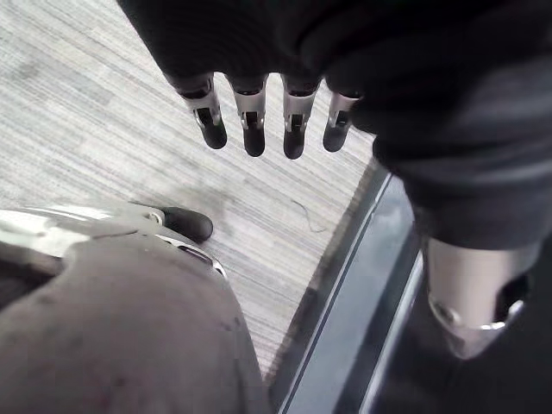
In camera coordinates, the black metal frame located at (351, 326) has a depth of 0.506 m.
